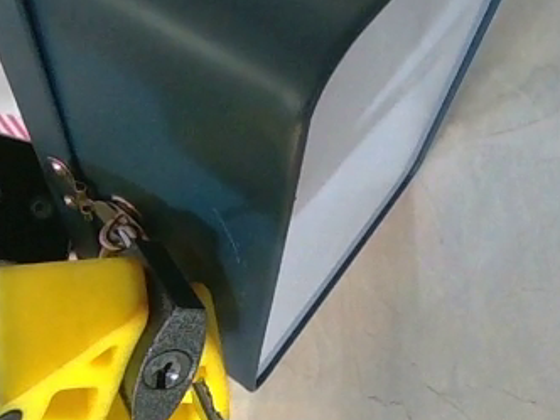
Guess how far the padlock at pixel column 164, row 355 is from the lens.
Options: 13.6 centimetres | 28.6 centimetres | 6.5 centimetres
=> 13.6 centimetres
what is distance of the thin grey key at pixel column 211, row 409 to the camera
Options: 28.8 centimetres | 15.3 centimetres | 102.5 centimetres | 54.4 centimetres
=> 15.3 centimetres
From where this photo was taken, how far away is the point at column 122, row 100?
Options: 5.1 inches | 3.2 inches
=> 5.1 inches
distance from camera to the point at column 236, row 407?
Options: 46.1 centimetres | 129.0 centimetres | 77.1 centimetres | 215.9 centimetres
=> 46.1 centimetres
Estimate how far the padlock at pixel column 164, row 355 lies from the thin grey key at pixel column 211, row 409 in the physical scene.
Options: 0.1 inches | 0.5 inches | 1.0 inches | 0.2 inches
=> 1.0 inches
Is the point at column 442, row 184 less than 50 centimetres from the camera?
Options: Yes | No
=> Yes
